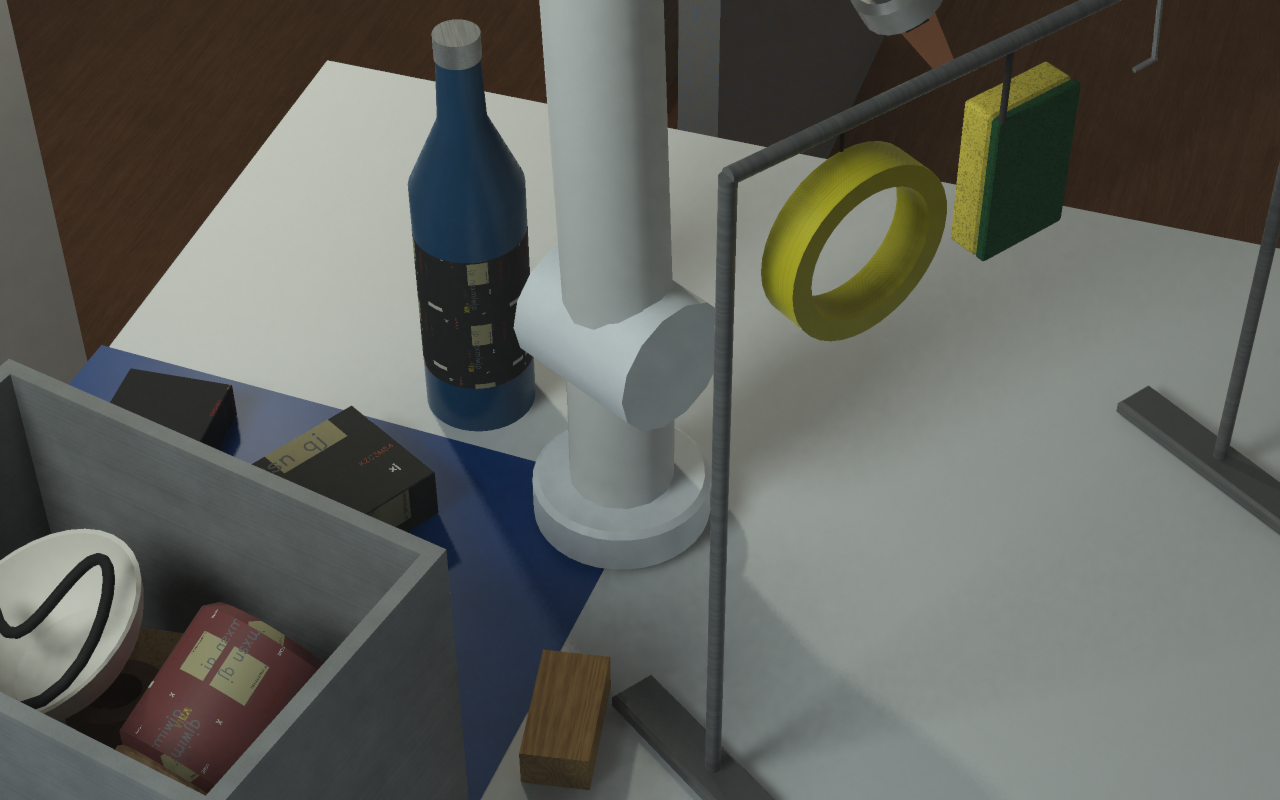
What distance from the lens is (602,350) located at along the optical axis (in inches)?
54.79

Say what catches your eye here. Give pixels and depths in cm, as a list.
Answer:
- sponge (1014, 161): 121.5 cm
- bowl (68, 618): 130.3 cm

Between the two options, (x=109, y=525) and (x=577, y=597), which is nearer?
(x=109, y=525)

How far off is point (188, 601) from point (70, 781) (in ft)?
0.78

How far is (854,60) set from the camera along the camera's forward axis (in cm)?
337.6

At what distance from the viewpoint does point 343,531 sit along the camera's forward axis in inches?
48.85

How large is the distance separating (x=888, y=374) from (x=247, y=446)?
0.45 meters

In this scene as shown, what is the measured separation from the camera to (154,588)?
1.38 metres

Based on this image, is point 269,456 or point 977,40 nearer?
point 269,456

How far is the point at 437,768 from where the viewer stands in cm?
130.7

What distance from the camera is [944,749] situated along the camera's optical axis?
1.40 m

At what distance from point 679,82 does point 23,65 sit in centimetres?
133.5

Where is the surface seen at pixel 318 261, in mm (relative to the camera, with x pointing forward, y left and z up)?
(1739, 240, 103)

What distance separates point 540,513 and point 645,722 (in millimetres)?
179

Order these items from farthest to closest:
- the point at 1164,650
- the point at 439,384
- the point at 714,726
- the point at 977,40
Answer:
1. the point at 977,40
2. the point at 439,384
3. the point at 1164,650
4. the point at 714,726

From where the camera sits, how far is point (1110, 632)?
1466 millimetres

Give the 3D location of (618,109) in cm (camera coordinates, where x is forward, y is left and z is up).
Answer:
(127.9, 1.2, 16.0)

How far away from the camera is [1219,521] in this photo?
1.54 m
